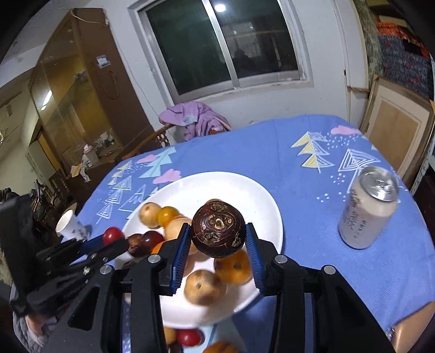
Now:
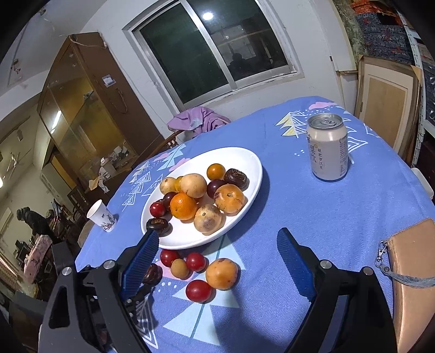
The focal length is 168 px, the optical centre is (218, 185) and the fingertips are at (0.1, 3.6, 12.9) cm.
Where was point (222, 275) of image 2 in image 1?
out of view
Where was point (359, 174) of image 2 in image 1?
[387, 243]
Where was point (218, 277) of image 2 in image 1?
out of view
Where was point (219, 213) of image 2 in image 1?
[220, 287]
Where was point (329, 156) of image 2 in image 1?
[371, 230]
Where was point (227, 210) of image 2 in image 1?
[230, 282]
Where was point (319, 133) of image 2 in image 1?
[369, 201]
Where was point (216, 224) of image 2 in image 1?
[215, 299]
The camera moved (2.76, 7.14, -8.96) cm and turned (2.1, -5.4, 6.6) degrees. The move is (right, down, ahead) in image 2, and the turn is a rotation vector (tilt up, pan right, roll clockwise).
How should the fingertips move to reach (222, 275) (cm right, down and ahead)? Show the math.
In image 1: out of view, so can't triangulate
Depth by eye ≈ 16.9 cm
Right of the camera ≈ 0.4 cm
Down from the camera ≈ 10.1 cm
Offset = (right, down, depth) - fingertips = (0.4, 10.1, 16.9) - (0.1, 3.6, 12.9) = (0.3, 6.5, 4.0) cm
Would the fingertips close on that exact spot? no
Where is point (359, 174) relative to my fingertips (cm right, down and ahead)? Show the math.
In image 1: (387, 243)
Lens distortion: too large to triangulate
Depth by eye ≈ 19.1 cm
Right of the camera ≈ 21.9 cm
Down from the camera ≈ -1.7 cm
Offset = (right, down, depth) - fingertips = (21.9, -1.7, 19.1) - (0.1, 3.6, 12.9) = (21.8, -5.3, 6.2) cm
Would the fingertips close on that exact spot? no
